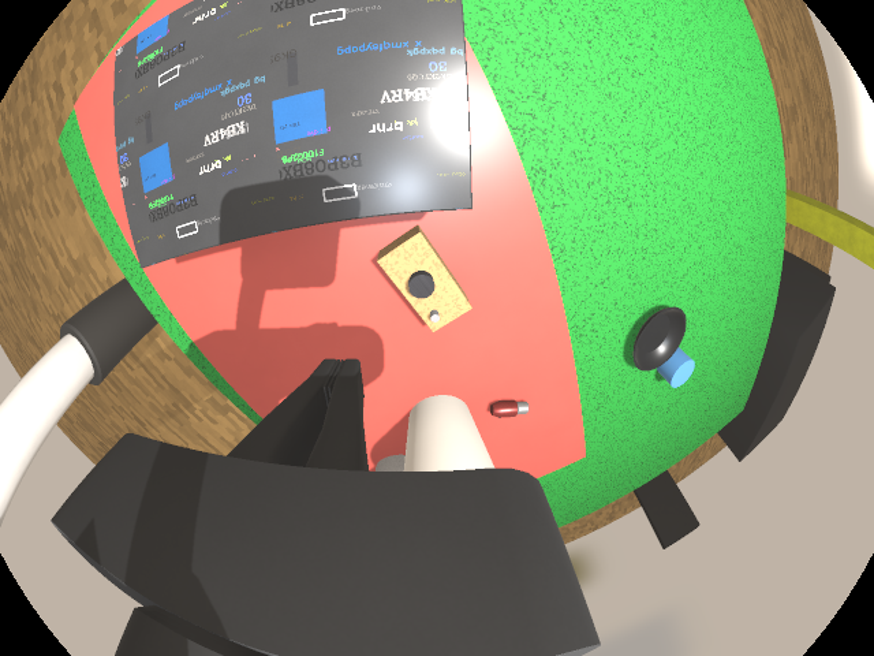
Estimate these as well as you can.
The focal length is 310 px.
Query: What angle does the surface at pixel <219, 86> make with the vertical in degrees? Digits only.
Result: 90
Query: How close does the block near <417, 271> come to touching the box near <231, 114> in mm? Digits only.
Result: 20
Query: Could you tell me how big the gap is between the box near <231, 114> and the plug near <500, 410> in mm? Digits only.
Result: 188
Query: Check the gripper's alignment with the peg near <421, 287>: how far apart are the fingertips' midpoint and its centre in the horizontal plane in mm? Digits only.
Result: 42
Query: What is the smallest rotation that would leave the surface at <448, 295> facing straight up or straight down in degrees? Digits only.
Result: 0
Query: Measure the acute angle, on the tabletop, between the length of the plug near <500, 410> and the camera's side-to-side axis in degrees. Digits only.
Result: 5
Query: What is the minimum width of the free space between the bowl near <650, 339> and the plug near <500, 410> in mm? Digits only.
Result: 116
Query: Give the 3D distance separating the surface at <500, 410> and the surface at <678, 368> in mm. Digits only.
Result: 208
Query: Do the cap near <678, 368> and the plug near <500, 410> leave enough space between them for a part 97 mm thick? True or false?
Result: True
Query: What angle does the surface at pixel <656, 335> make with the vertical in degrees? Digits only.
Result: 90
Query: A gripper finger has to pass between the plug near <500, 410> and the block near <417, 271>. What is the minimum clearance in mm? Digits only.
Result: 108
